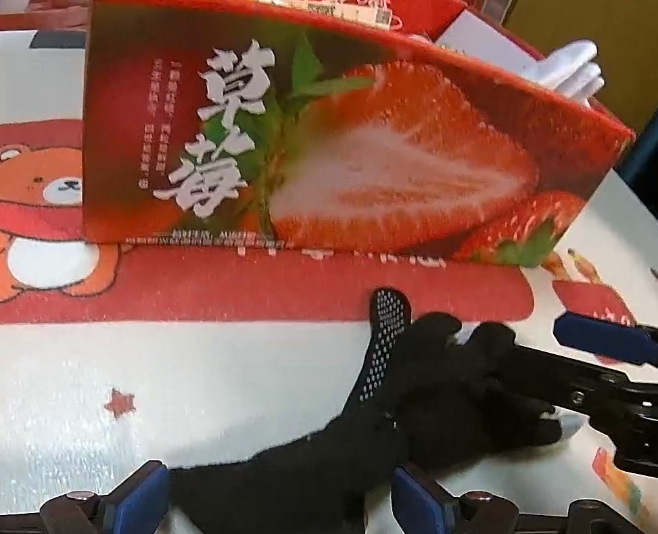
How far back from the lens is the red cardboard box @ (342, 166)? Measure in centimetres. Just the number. 23.3
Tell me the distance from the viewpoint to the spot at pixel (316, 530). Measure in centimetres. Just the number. 14.9
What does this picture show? Robot grippers with blue pads are working around a black glove on a table with a printed cover, in front of an open box decorated with strawberries.
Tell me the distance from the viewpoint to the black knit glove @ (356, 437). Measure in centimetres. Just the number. 17.3
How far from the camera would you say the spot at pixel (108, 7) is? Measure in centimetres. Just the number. 14.9
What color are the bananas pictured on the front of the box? It shows red strawberries, not bananas.
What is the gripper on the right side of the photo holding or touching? Black fabric, apparently a glove
